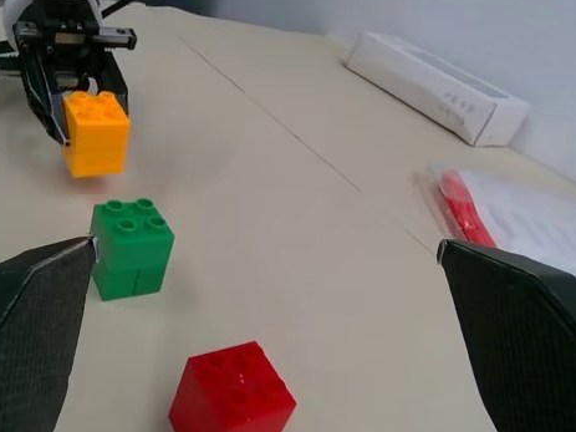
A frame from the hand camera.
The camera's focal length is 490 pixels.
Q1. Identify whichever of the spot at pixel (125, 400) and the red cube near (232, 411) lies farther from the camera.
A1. Looks like the spot at pixel (125, 400).

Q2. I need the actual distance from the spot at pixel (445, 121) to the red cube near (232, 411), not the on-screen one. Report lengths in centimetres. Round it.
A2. Approximately 62 centimetres.

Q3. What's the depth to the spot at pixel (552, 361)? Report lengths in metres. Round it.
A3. I'd estimate 0.07 metres.

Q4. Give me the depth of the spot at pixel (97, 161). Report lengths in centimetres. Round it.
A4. 28 centimetres or so.

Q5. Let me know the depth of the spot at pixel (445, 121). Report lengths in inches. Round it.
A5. It's 28 inches away.

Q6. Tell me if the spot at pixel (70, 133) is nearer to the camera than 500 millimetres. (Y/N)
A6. Y.

